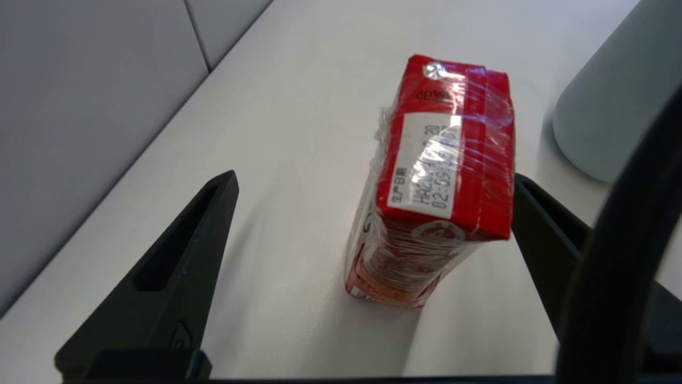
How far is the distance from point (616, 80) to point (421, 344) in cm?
14.0

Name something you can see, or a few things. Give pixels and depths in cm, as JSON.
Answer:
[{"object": "milk", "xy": [441, 170], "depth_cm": 7.4}]

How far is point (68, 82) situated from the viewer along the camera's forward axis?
0.13 meters

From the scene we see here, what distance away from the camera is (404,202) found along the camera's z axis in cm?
7.1

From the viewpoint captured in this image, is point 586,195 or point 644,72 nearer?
point 644,72

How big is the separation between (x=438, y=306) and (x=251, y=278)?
0.274ft

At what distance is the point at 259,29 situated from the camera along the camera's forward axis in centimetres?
22.8

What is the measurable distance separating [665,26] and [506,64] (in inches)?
4.07

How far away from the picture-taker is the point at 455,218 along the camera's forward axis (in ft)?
0.23

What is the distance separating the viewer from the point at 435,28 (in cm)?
23.7

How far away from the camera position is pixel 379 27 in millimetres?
235

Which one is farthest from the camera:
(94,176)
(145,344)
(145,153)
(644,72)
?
(145,153)

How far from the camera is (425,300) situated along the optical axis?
0.13 m

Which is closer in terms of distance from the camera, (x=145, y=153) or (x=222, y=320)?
(x=222, y=320)

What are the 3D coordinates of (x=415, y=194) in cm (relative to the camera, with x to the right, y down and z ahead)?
(1.4, 0.0, 7.2)

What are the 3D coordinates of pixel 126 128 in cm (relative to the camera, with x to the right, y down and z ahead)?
(-10.5, -3.3, 16.3)

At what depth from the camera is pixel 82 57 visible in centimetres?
13.1

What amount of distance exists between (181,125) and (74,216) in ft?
0.22
